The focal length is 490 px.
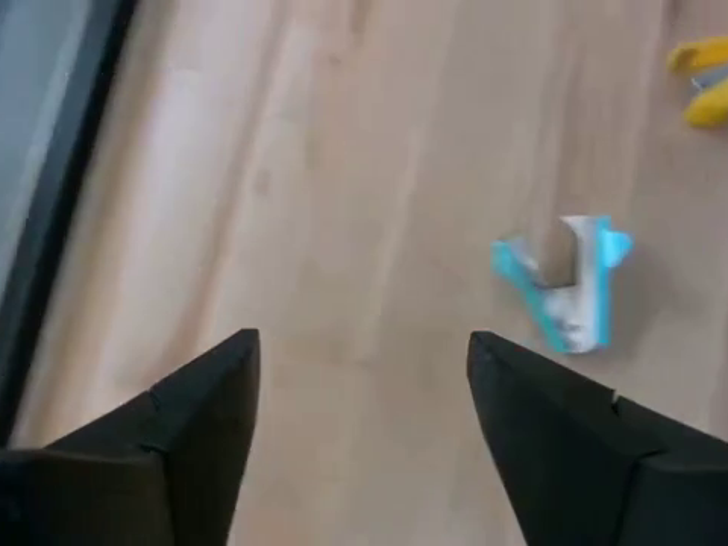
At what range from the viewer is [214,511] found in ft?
0.24

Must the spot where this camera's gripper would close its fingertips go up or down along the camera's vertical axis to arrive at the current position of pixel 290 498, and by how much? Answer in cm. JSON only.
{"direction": "down", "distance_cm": 8.5}

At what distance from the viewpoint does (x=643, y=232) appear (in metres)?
0.22

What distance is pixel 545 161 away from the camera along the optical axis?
22.9 centimetres

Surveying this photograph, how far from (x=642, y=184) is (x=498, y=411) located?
0.17 metres

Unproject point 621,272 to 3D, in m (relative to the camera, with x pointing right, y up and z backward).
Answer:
(0.108, 0.000, -0.216)

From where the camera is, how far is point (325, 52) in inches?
10.11

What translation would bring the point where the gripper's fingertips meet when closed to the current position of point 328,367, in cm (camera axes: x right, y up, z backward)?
(-1.8, -2.5, -12.2)

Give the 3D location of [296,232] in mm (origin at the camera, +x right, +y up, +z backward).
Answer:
(-34, 20, -245)

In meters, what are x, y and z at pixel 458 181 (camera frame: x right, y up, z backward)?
(0.044, 0.043, -0.234)

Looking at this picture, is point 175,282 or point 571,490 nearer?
point 571,490

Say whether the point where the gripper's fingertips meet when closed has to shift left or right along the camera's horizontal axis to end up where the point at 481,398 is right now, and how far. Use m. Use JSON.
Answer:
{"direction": "right", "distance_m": 0.023}

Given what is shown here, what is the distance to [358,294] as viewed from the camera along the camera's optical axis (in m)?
0.23

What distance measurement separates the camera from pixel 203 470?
2.71 inches

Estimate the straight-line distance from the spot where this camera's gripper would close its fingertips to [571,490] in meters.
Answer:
0.05

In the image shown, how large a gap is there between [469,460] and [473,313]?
2.50 inches

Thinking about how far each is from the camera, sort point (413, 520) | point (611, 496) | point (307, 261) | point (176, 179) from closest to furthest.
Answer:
1. point (611, 496)
2. point (413, 520)
3. point (307, 261)
4. point (176, 179)

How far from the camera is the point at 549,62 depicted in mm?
235

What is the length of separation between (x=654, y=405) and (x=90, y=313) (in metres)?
0.27

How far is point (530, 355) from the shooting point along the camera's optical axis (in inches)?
3.70

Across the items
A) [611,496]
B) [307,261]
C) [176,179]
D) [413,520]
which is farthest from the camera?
[176,179]

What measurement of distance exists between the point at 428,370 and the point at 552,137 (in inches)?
4.71

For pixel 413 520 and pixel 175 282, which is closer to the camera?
pixel 413 520

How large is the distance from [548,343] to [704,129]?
0.11m

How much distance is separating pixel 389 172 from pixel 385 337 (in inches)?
3.13

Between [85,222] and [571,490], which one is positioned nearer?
[571,490]

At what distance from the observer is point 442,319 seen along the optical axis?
22.6 centimetres
